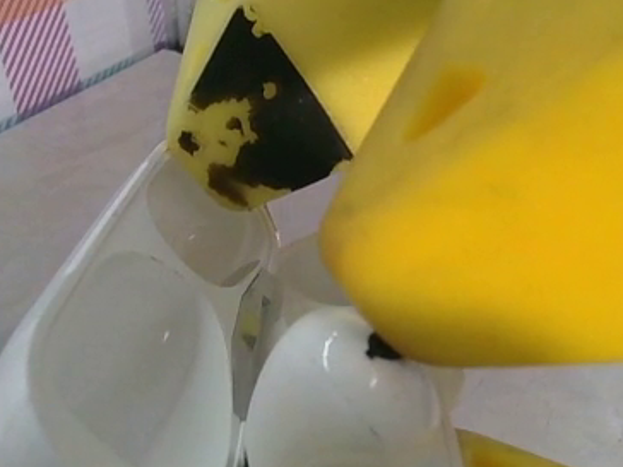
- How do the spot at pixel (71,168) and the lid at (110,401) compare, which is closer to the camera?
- The lid at (110,401).
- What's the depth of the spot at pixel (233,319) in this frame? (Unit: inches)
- About 2.9 inches.
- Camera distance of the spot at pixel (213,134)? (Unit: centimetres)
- About 8.7 centimetres.
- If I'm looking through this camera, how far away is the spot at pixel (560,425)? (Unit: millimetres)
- About 375 millimetres.
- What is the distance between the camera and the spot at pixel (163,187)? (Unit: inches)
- About 3.1 inches.
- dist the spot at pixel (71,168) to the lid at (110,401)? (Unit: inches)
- About 22.5 inches.
